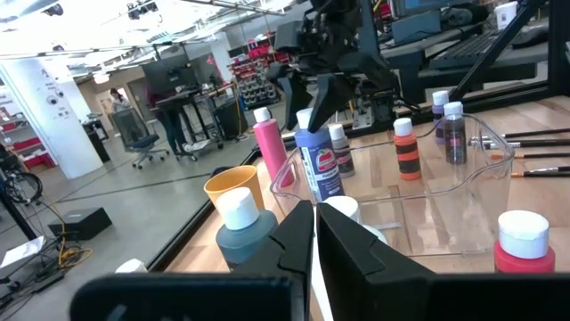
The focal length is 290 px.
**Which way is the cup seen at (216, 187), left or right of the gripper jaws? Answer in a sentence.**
To center on the cup seen at (216, 187), the arm must translate left.

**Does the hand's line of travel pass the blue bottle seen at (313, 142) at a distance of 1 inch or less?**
No.

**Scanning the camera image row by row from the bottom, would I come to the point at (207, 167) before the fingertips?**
No.

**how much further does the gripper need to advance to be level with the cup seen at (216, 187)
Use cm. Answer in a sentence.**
Only counting the approach direction, the cup seen at (216, 187) is forward of the fingertip plane by 30.4 centimetres.

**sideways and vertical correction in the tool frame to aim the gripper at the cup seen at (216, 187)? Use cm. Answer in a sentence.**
The alignment correction needed for the cup seen at (216, 187) in the end effector's frame is 11.9 centimetres left and 12.9 centimetres down.

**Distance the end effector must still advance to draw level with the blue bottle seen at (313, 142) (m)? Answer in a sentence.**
For the fingertips to be even with the blue bottle seen at (313, 142), the arm must advance 0.258 metres.

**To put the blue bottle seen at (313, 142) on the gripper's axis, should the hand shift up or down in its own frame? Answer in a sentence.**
In the tool frame, the vertical direction toward the blue bottle seen at (313, 142) is down.

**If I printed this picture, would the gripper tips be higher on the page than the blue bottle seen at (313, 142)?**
No.

